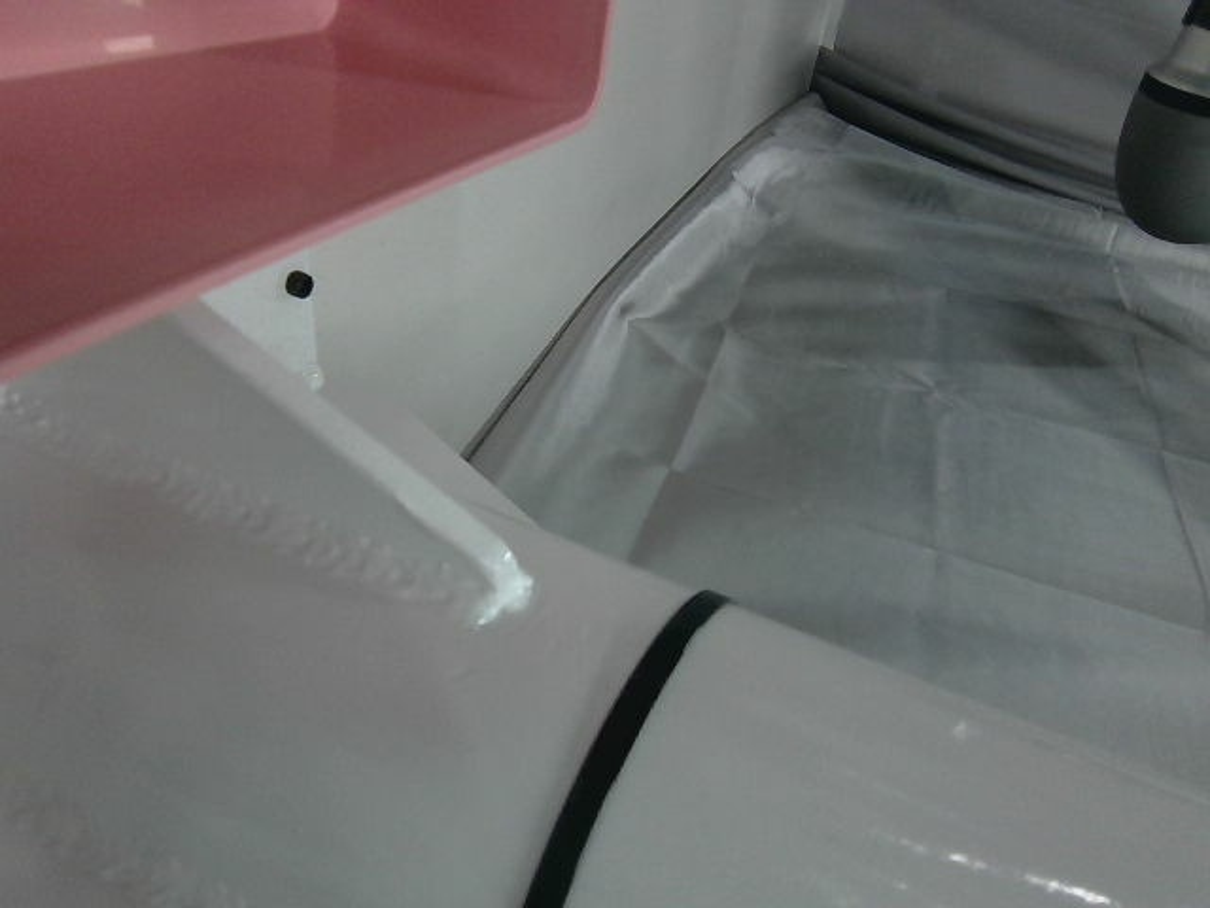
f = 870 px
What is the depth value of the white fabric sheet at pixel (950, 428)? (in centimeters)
around 69 cm

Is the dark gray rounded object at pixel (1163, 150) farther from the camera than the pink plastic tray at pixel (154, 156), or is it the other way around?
the dark gray rounded object

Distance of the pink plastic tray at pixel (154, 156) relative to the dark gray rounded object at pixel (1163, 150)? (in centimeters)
around 76 cm

